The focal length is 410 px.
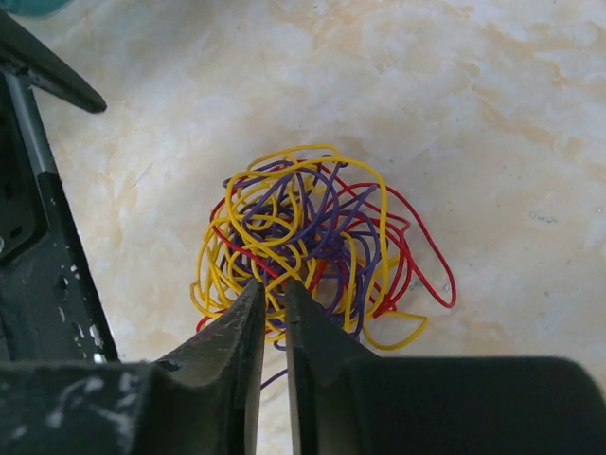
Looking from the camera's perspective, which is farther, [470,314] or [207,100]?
[207,100]

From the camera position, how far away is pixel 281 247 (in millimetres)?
175

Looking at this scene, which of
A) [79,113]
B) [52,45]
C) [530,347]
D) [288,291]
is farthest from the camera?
[52,45]

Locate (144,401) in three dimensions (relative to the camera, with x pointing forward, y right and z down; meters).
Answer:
(0.033, -0.013, 0.014)

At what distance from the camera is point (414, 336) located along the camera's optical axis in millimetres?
190

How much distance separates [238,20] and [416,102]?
0.443ft

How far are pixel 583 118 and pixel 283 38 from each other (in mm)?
169

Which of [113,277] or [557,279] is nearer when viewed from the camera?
[557,279]

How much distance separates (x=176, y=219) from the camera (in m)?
0.246

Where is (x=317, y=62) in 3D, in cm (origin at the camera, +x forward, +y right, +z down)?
(24.3, 0.8, -9.8)

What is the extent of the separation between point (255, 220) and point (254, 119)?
3.44 inches

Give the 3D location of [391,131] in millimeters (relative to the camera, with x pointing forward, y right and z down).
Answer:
(220, 47, -51)

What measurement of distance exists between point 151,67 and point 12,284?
0.176 metres

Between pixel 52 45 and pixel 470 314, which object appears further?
pixel 52 45

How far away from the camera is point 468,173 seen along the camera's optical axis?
0.202m

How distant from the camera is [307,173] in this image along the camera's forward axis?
7.94 inches

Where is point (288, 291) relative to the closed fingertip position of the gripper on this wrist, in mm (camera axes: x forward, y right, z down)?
(-19, 5, -1)

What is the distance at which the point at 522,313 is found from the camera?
18.1 centimetres

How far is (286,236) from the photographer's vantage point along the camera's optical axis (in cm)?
17.7

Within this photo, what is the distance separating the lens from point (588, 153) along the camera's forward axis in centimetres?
18.9

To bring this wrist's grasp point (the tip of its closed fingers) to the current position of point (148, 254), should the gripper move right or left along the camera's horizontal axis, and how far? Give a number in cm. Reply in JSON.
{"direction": "left", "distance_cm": 8.5}

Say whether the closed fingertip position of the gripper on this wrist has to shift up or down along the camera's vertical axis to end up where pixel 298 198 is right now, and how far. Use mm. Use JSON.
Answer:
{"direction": "up", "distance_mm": 35}

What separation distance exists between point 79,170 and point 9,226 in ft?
0.195

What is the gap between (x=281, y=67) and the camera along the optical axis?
0.820ft

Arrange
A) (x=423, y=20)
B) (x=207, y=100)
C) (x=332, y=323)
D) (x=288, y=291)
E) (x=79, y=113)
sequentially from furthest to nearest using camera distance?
(x=79, y=113), (x=207, y=100), (x=423, y=20), (x=288, y=291), (x=332, y=323)

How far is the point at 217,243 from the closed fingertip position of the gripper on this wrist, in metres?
0.061

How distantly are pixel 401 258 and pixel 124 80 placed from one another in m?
0.231
